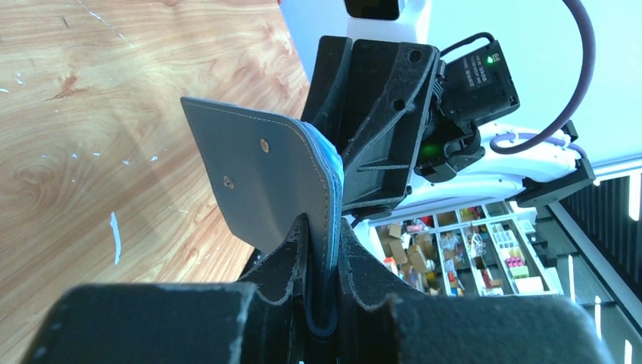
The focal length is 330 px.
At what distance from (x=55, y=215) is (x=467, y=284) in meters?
4.901

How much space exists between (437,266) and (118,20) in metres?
4.972

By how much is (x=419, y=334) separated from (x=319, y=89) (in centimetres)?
19.9

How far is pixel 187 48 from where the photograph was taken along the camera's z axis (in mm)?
327

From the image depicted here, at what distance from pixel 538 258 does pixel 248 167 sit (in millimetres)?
5242

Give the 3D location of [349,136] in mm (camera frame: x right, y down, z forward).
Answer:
(15, -34, 227)

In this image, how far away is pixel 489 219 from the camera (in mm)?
4857

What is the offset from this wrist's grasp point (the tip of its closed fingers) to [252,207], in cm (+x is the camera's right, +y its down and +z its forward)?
(-3.9, -0.6, 2.7)

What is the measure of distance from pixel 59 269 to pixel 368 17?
9.60 inches

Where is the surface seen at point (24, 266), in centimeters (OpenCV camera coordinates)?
(-15.2, 4.1, 16.3)

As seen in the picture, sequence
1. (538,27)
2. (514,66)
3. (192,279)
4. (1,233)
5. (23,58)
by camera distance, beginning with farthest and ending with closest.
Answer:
(514,66)
(538,27)
(192,279)
(23,58)
(1,233)

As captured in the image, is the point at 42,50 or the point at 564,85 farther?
the point at 564,85

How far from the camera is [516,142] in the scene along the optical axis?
15.35 inches

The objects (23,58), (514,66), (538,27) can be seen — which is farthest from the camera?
(514,66)

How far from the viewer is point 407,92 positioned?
196mm

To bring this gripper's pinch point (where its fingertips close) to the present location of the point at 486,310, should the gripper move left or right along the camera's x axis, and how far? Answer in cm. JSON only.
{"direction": "right", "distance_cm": 1.8}

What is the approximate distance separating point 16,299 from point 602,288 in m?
5.375

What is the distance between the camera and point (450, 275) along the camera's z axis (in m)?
4.570

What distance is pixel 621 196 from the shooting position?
3682 mm

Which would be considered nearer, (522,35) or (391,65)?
(391,65)

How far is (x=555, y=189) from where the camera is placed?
450 millimetres

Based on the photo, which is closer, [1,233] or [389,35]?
[1,233]

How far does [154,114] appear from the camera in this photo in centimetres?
26.7

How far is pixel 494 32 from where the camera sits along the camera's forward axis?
62.7cm

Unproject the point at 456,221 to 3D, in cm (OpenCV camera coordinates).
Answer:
(205.1, 56.7, 518.8)

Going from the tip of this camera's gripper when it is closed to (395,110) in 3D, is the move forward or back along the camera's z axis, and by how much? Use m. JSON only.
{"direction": "forward", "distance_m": 0.047}

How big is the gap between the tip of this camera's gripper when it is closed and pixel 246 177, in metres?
0.048
